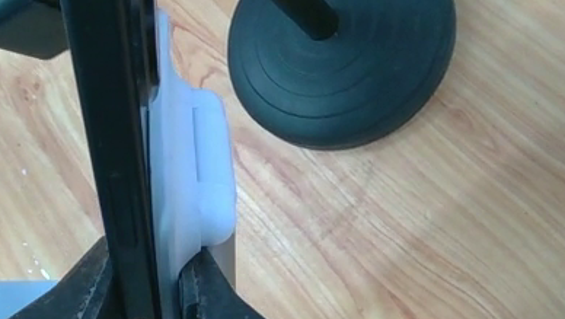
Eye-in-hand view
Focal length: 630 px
(1) Who's farther from the camera here, the surface at (377, 225) or the white phone stand seen at (191, 159)?
1. the surface at (377, 225)
2. the white phone stand seen at (191, 159)
Solution: 1.
(2) Who's farther from the camera here, the surface at (178, 57) or the desk seen at (516, 197)?
1. the surface at (178, 57)
2. the desk seen at (516, 197)
Solution: 1.
(3) Who's farther from the camera here, the surface at (220, 137) or the surface at (491, 214)?
1. the surface at (220, 137)
2. the surface at (491, 214)
Solution: 2.
